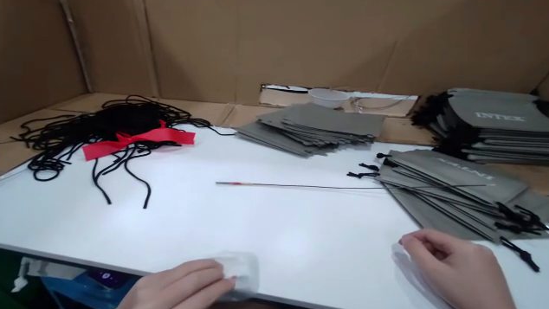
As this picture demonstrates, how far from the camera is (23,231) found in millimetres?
309

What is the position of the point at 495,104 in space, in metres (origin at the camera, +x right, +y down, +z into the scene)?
(0.482, -0.146, 0.652)

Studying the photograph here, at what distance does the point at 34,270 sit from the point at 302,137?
0.64m

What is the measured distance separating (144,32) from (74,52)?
0.693 feet

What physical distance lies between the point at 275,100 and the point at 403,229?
1.741ft

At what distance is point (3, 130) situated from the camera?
1.662ft

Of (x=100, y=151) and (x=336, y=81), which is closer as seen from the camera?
(x=100, y=151)

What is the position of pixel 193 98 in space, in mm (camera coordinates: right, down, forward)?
(-232, -212, 755)

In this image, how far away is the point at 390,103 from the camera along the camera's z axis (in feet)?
2.90

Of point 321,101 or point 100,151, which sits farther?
point 321,101

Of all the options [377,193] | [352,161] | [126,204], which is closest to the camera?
[126,204]

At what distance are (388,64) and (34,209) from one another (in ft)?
2.56

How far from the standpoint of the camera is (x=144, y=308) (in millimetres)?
207

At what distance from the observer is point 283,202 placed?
40.9cm

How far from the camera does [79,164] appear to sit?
44.3cm

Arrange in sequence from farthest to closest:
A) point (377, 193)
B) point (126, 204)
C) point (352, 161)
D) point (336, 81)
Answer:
point (336, 81) → point (352, 161) → point (377, 193) → point (126, 204)

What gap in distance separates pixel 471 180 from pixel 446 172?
3.6 centimetres

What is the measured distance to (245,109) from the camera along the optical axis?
724mm

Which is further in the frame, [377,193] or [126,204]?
[377,193]

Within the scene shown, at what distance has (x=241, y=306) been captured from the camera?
0.37 metres

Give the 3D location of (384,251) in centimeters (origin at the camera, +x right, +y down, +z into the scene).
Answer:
(13.2, 15.5, 35.0)

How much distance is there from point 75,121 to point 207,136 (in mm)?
303

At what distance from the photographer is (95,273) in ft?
1.77
